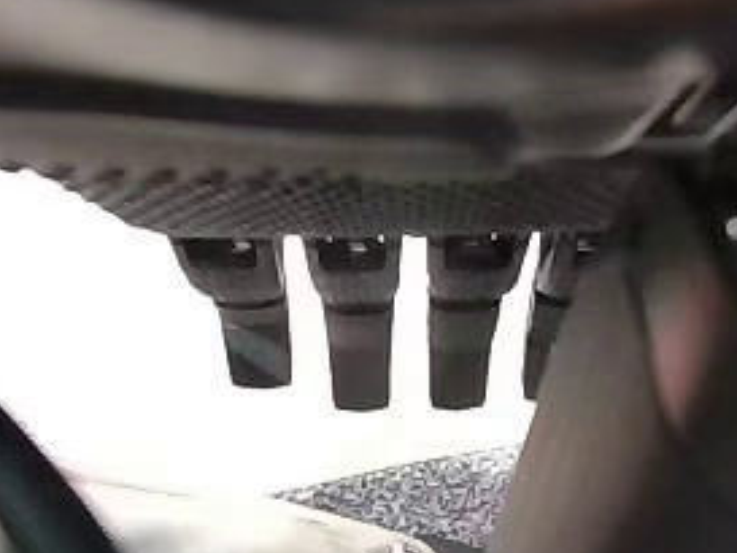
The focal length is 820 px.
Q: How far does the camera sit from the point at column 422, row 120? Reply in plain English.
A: Along the camera's viewing axis, the point at column 422, row 120 is 6.5cm out.
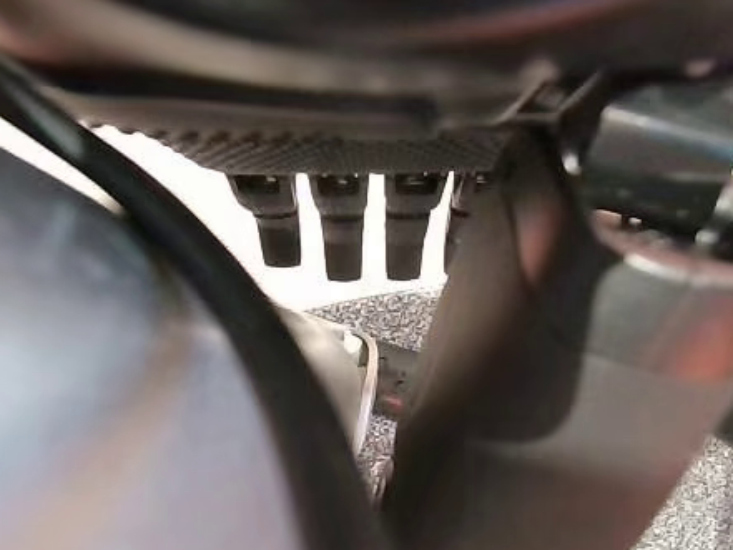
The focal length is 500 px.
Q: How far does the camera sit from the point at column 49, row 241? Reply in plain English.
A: Along the camera's viewing axis, the point at column 49, row 241 is 7.2cm out.
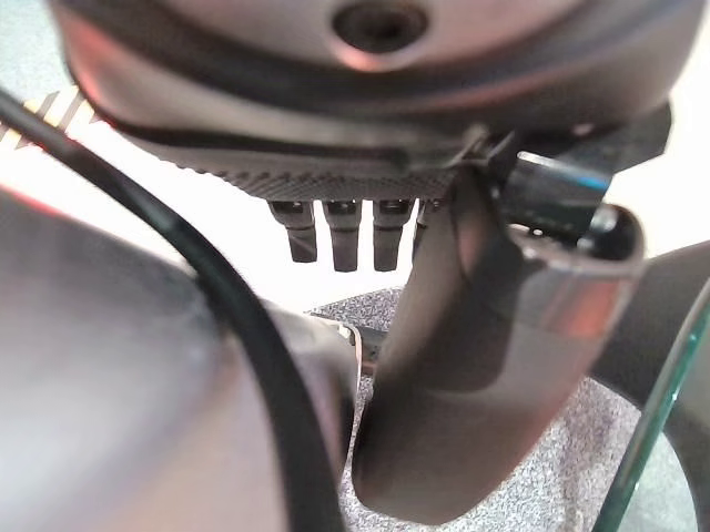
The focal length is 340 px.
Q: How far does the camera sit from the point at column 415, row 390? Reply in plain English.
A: Along the camera's viewing axis, the point at column 415, row 390 is 7.6cm out.
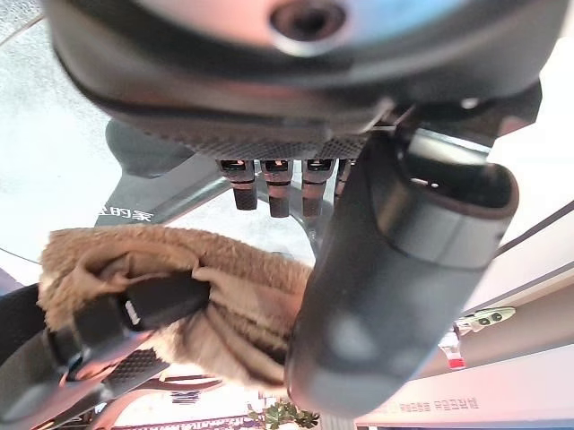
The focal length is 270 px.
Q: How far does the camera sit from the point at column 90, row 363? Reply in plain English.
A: Along the camera's viewing axis, the point at column 90, row 363 is 13.7cm out.
